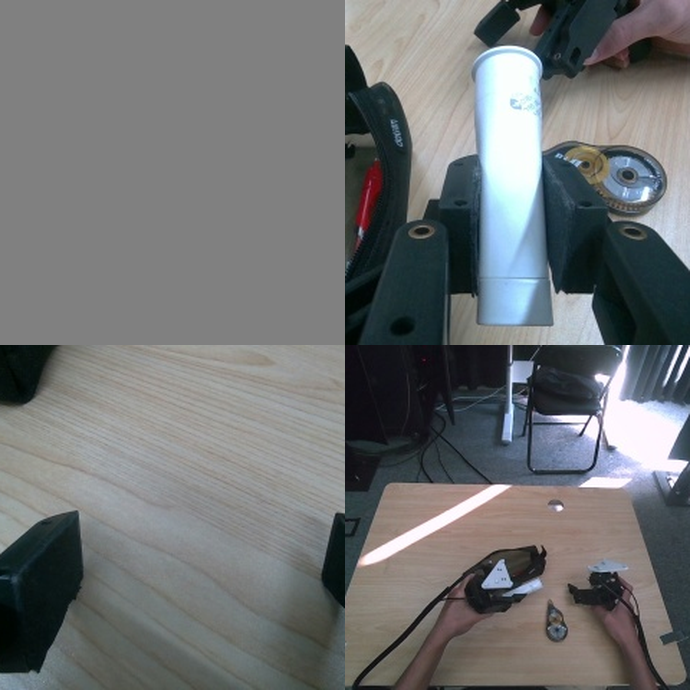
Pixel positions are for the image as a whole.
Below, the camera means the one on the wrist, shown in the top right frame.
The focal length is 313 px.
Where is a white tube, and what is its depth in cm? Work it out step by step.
Location: (509, 178)
Edges: (502, 46), (515, 323)
Apparent size = sqrt((515 - 502)^2 + (323 - 46)^2) = 277 px
True size: about 8.7 cm
Distance = focal length * true size / apparent size = 313 * 8.7 / 277 = 9.8 cm
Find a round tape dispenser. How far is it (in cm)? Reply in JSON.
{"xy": [614, 175], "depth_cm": 20.4}
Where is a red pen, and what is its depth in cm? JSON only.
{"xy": [366, 200], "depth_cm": 20.4}
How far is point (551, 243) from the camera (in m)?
0.090
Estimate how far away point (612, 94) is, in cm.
26.4
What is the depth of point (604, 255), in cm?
7.2
